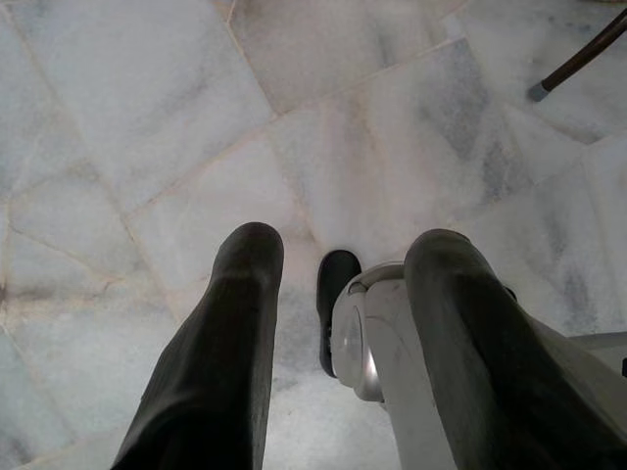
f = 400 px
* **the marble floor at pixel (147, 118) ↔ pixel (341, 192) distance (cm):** 32.8
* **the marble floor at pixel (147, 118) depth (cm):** 63.1
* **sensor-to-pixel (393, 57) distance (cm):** 64.2
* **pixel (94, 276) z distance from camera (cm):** 63.0
